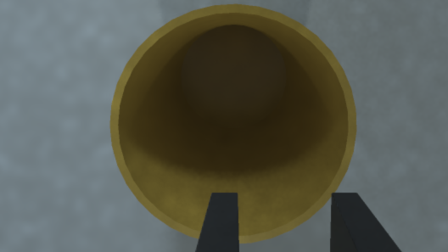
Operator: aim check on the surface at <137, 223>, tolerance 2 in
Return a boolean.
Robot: False
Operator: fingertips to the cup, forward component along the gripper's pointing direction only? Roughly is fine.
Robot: 8 in.
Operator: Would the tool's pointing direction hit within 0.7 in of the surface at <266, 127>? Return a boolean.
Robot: False
